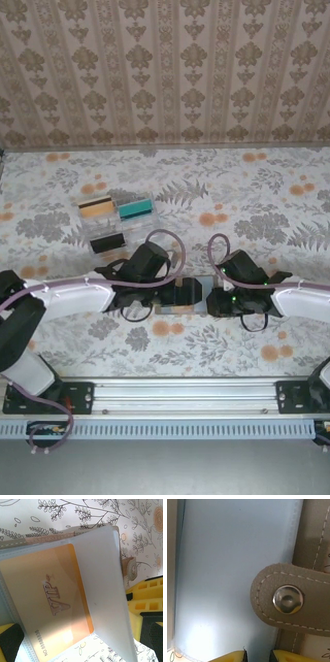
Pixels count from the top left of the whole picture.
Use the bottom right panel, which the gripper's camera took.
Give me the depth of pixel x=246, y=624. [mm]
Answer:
88
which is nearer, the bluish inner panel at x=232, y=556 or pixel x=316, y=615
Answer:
pixel x=316, y=615
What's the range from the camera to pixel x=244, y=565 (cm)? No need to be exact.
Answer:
8
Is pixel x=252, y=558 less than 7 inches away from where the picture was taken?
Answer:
Yes.
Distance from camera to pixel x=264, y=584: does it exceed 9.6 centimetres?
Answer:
No.
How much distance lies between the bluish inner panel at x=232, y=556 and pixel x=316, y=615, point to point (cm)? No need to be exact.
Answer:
4
